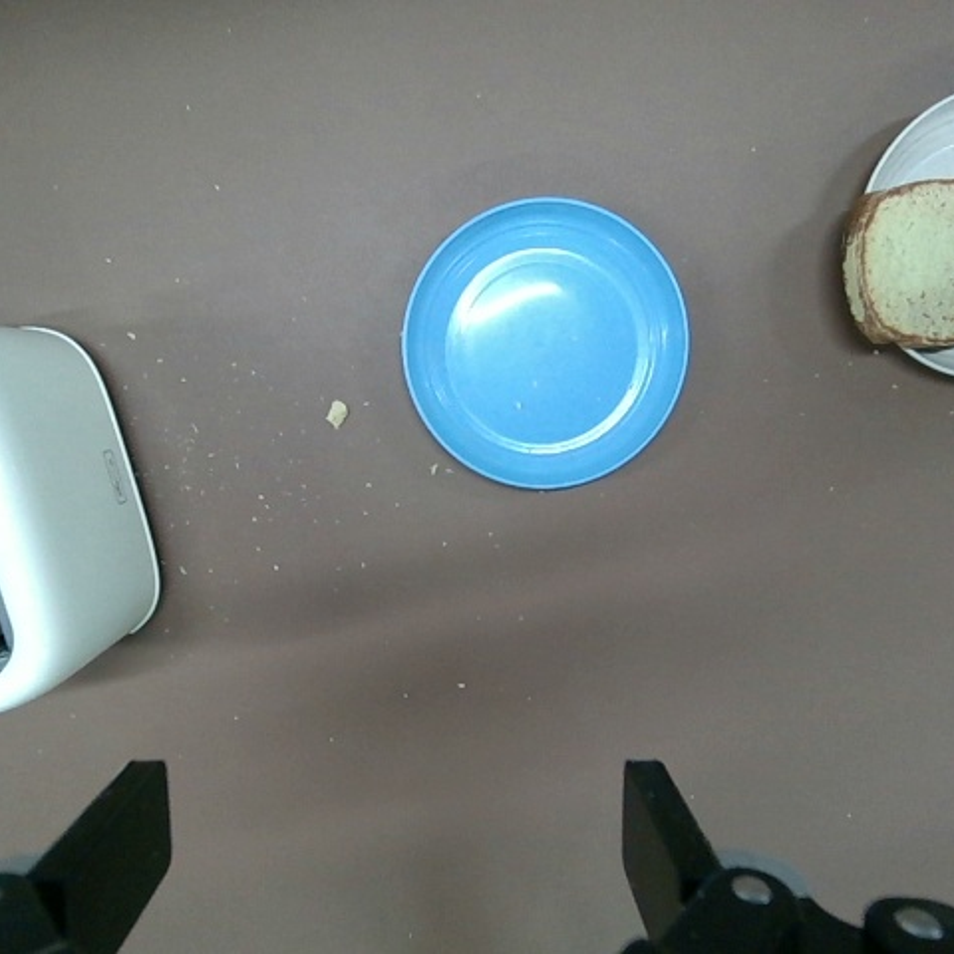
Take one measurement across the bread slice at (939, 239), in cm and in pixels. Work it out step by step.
Real span ≈ 11.0 cm
Edges: (939, 179), (939, 346)
Span in the image = 346 - 179 = 167 px
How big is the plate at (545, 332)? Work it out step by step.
Real span ≈ 20.0 cm
Edges: (546, 197), (546, 487)
Span in the image = 487 - 197 = 290 px
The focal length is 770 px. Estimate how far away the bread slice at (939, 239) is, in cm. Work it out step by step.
Depth = focal length × real span / span in the image = 770 × 11.0 / 167 = 50.7 cm
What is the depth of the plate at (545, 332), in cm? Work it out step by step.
Depth = focal length × real span / span in the image = 770 × 20.0 / 290 = 53.1 cm
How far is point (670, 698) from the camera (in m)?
0.591
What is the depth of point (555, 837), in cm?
60.6
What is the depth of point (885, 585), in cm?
57.9
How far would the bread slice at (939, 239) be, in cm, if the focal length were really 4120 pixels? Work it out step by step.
Depth = focal length × real span / span in the image = 4120 × 11.0 / 167 = 271.4 cm
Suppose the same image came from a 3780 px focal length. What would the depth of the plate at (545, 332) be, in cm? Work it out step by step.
Depth = focal length × real span / span in the image = 3780 × 20.0 / 290 = 260.7 cm
